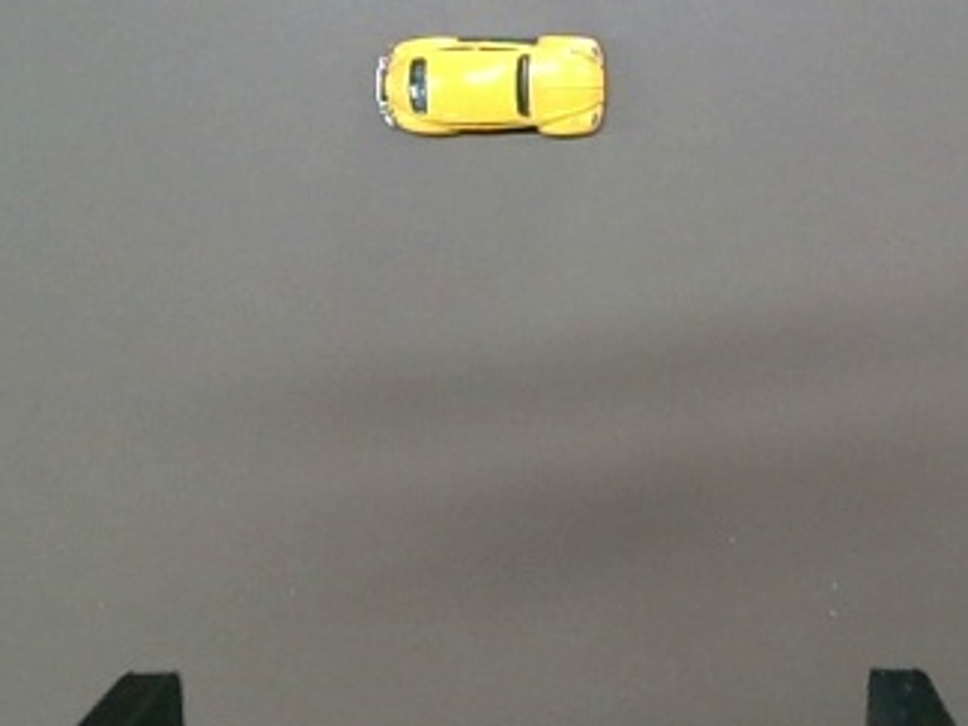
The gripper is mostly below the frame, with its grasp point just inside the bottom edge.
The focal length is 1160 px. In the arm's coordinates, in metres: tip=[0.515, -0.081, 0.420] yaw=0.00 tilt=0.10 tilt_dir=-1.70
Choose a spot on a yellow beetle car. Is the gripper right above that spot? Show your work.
Yellow beetle car: at (437, 82)
Spot straight below the gripper: (594, 220)
Error right in the picture: about -0.071 m
Error up in the picture: about 0.072 m
Picture right, in the arm's axes = (cos(yaw), sin(yaw)) = (cos(0.00), sin(0.00)) = (1.000, 0.000)
Picture up, in the arm's axes = (-sin(yaw), cos(yaw)) = (0.000, 1.000)
Move = error right * picture right + error up * picture up = -0.071 * (1.000, 0.000) + 0.072 * (0.000, 1.000) = (-0.071, 0.072) m
Goal = tip + move = (0.515, -0.081) + (-0.071, 0.072) = (0.444, -0.009) m
Length of the move = sqrt((-0.071)^2 + 0.072^2) = 0.101 m
Lined up (within 0.02 m)? 0.101 >= 0.02, so no
